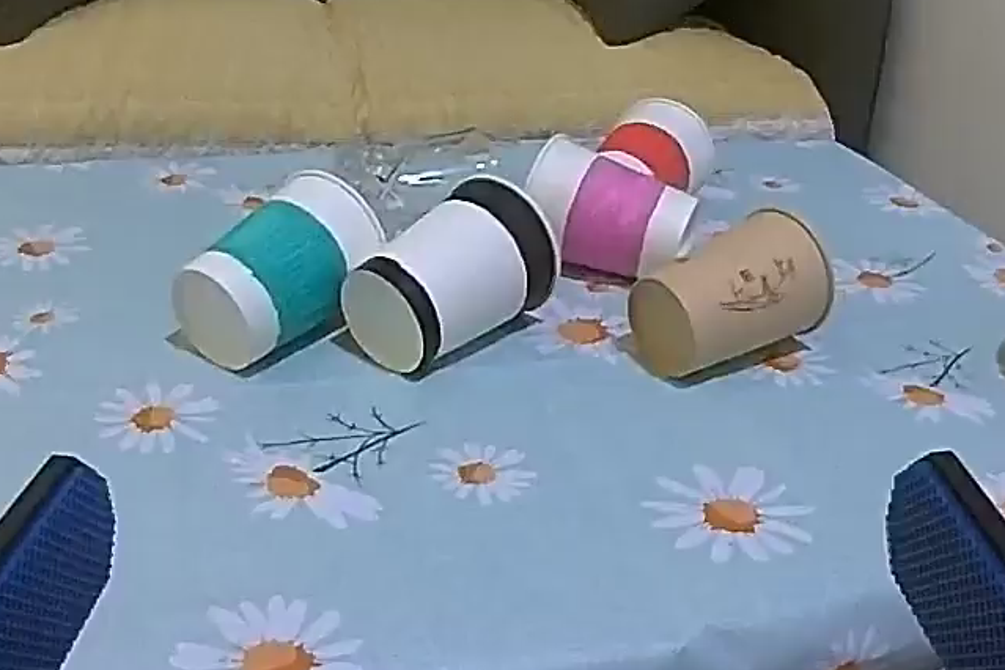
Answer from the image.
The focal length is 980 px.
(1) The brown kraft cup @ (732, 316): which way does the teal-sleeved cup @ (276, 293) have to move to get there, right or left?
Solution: right
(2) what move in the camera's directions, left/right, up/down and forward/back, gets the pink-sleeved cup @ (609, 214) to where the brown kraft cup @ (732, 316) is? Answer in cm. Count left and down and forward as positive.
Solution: -4.9, 4.6, -8.9
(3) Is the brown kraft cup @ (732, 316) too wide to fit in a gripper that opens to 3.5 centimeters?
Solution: yes
